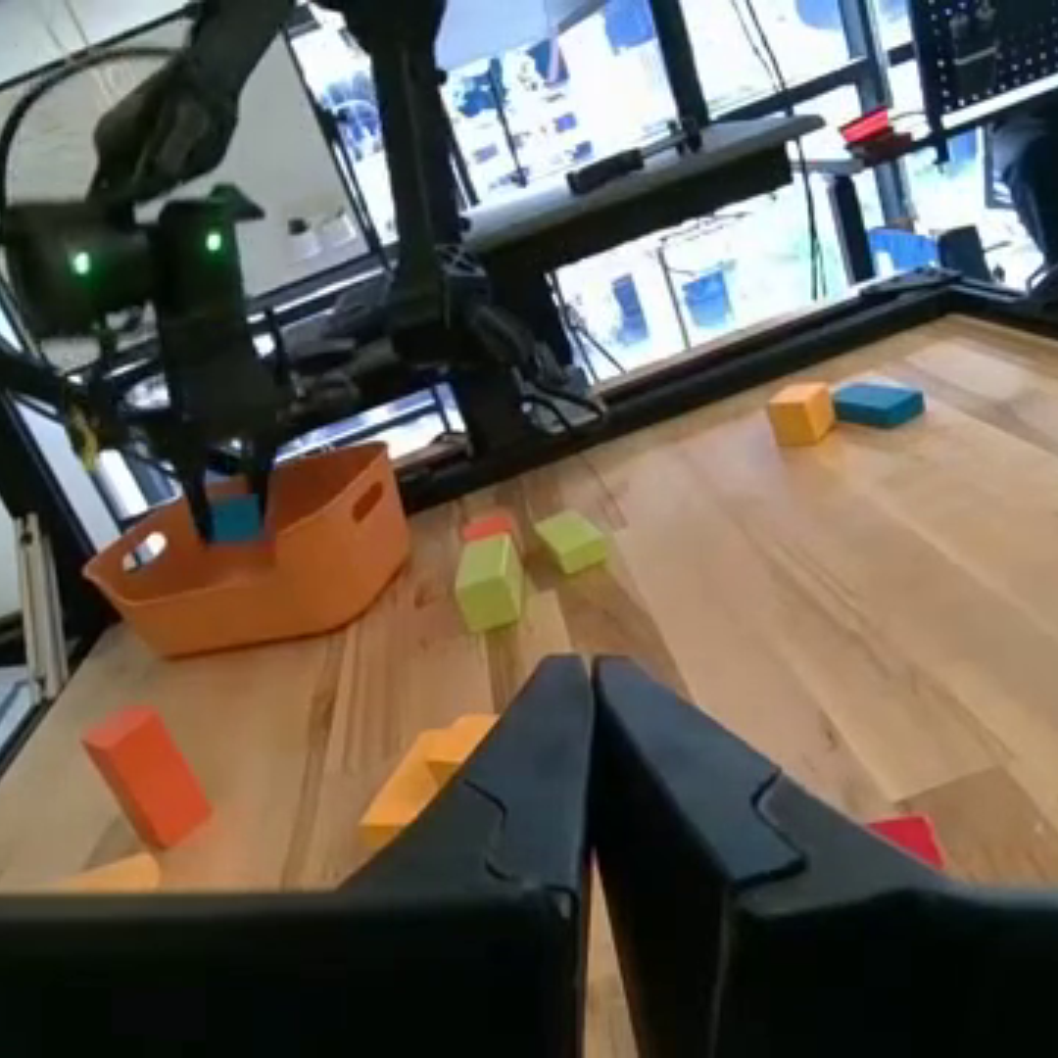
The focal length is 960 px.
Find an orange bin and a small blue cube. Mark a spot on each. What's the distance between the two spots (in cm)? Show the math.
Orange bin: at (216, 598), depth: about 61.0 cm
Small blue cube: at (871, 407), depth: about 60.1 cm
Difference in the image plane: about 43.1 cm
Depth difference = 61.0 - 60.1 = 0.9 cm
Total distance = sqrt(difference in the image plane^2 + depth difference^2) = sqrt(43.1^2 + 0.9^2) = 43.1 cm
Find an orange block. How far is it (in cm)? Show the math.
Position in the image: (145, 768)
Edges: (112, 719), (185, 837)
Span in pixels = sqrt((185 - 112)^2 + (837 - 719)^2) = 139 px
Real span: about 6.5 cm
Depth = focal length * real span / span in pixels = 960 * 6.5 / 139 = 44.9 cm
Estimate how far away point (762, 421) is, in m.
0.680
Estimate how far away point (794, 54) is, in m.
3.544
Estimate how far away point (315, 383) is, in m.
0.639
